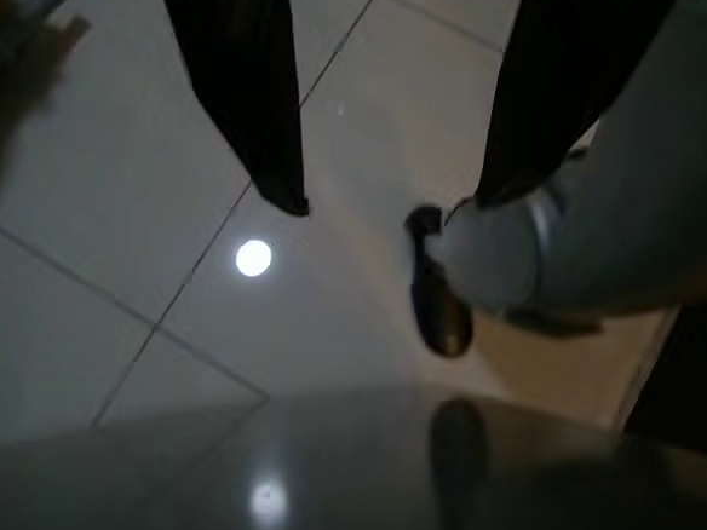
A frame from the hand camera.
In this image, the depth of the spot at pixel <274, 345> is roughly 0.608 m.
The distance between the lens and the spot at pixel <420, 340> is 0.617 m.
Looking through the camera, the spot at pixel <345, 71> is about 0.642 m away.
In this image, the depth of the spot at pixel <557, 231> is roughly 0.232 m.
